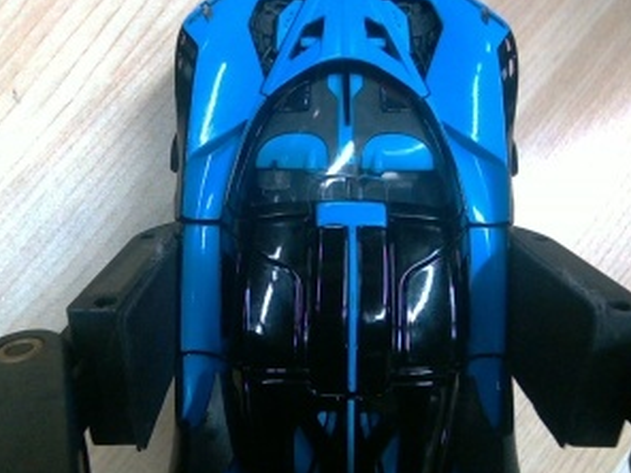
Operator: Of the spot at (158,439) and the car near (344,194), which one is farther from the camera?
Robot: the spot at (158,439)
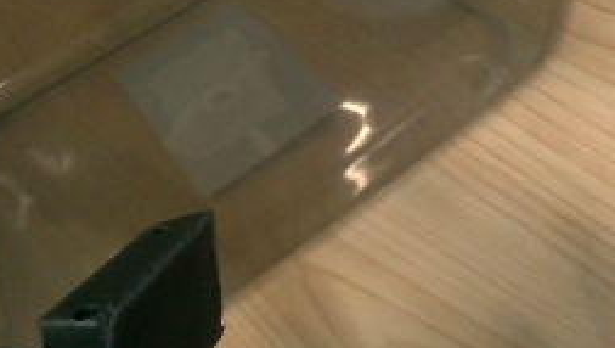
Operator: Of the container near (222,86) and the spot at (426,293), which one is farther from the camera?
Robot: the container near (222,86)
